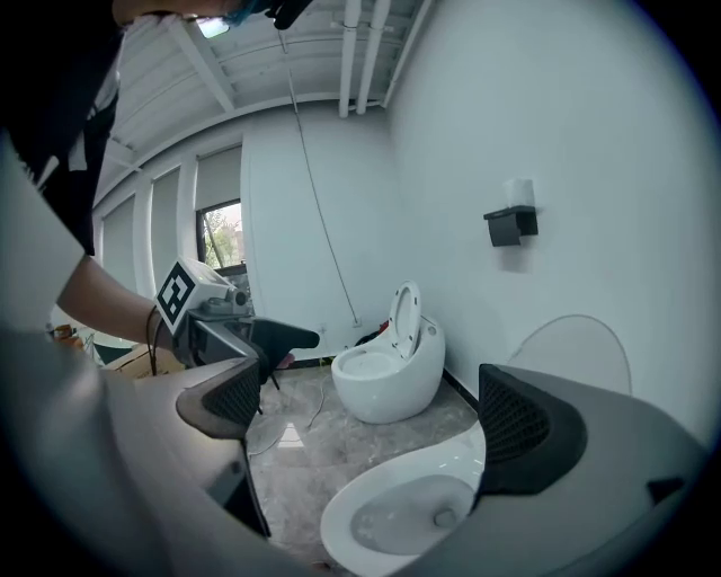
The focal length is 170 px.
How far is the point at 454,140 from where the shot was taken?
728mm

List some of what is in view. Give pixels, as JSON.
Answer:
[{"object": "bowl", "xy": [404, 515]}]

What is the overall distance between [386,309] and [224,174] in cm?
242.5

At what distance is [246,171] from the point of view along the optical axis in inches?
53.89

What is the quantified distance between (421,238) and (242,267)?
6.216 ft

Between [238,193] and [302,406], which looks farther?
[238,193]

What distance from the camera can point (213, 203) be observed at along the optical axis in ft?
5.034

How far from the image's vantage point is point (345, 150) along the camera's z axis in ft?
4.832

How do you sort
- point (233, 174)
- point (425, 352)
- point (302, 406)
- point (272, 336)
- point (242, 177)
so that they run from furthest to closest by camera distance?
point (233, 174) > point (242, 177) > point (302, 406) > point (425, 352) > point (272, 336)

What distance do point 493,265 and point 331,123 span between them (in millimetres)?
2000

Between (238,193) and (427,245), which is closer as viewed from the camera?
(427,245)

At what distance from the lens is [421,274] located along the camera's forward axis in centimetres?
142.1

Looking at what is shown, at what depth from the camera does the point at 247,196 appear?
1.398 m

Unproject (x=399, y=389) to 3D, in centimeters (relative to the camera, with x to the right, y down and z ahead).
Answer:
(20.0, 55.7, 78.2)

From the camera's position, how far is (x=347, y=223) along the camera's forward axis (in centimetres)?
154.5

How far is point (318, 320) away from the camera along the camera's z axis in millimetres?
1592

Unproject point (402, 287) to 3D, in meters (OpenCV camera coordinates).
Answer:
(0.262, 0.042, 1.037)

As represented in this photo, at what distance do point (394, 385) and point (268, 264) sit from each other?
56.33 inches
